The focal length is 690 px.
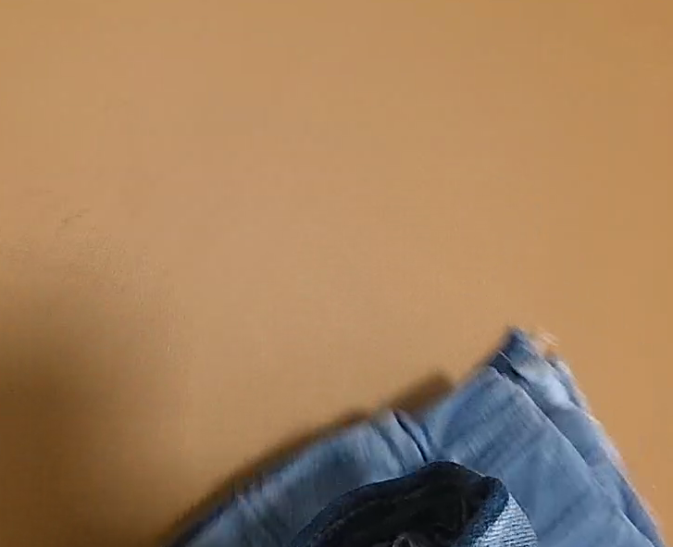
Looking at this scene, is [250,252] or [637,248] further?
[637,248]

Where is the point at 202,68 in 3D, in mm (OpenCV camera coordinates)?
(-43, -63, 206)

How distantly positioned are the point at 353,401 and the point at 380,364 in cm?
1.5

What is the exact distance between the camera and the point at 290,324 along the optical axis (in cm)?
21.3

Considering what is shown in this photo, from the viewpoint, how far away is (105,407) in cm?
19.2

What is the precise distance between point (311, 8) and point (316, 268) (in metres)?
0.09

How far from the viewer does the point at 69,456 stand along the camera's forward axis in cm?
18.7

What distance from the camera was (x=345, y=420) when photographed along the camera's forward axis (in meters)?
0.22

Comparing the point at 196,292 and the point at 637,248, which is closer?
the point at 196,292

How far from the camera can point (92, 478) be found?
0.19m

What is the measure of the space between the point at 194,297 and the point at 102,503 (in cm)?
6.6

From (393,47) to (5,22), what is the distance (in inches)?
5.00

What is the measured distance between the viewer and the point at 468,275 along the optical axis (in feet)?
0.77

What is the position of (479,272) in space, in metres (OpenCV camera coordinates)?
(0.049, -0.001, 0.237)

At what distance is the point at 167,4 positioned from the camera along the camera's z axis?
0.663 ft

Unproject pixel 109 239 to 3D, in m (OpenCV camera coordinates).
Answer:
(-0.066, -0.012, 0.195)

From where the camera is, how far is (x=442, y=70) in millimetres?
234

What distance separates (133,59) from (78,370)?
9.1 centimetres

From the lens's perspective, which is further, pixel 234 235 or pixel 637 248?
pixel 637 248

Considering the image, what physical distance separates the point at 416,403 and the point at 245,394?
5.8 cm

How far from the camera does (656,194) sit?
26.9 centimetres
